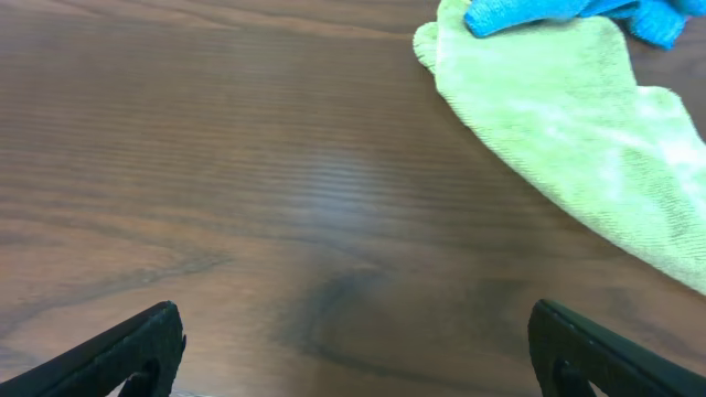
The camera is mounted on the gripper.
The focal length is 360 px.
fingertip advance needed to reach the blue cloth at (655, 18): 9.9 in.
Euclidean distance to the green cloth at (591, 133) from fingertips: 8.1 in.
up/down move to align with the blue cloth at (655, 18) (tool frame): 3.3 in up.
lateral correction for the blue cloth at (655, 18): Right.
